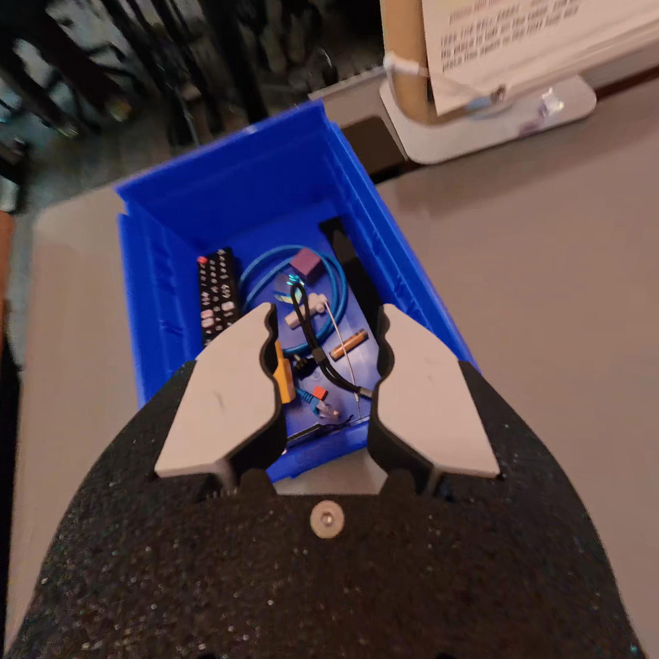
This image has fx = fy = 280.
pixel (38, 243) range from camera (centimeters): 40.0
farthest of pixel (118, 459) and pixel (563, 432): pixel (563, 432)
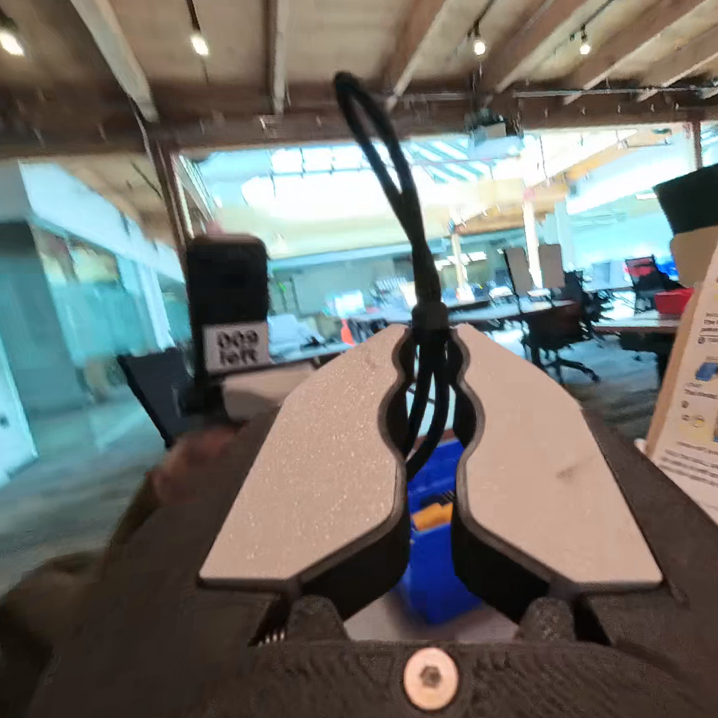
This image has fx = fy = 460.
pixel (454, 658) range from camera (centimeters): 5.0
farthest of pixel (714, 274) and pixel (385, 528): pixel (714, 274)
